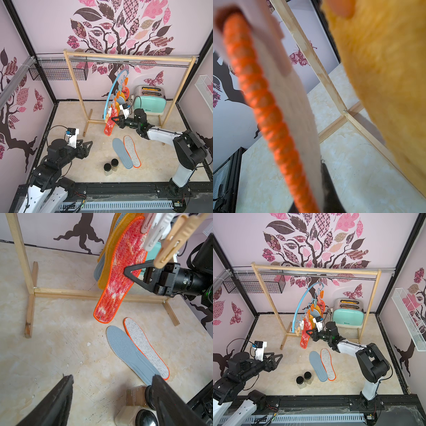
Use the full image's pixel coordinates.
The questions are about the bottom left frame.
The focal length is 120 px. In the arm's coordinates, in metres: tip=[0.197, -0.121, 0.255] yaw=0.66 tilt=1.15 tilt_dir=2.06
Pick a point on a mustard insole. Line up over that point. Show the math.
Mustard insole: pixel (107, 268)
Spot straight below the gripper: (74, 401)
Gap right in the picture ~ 0.012 m
Gap up in the picture ~ 0.221 m
Picture right, in the arm's axes = (cos(yaw), sin(yaw)) = (cos(0.66), sin(0.66)) = (0.790, 0.613)
Picture up, in the arm's axes = (-sin(yaw), cos(yaw)) = (-0.613, 0.790)
Move = gap right * picture right + gap up * picture up = 0.012 * (0.790, 0.613) + 0.221 * (-0.613, 0.790) = (-0.126, 0.182) m
Target = tip + move = (0.197, -0.121) + (-0.126, 0.182) = (0.071, 0.061) m
Length of the move = sqrt((-0.126)**2 + 0.182**2) = 0.221 m
Lined up before moving (within 0.02 m)? 0.221 >= 0.02, so no
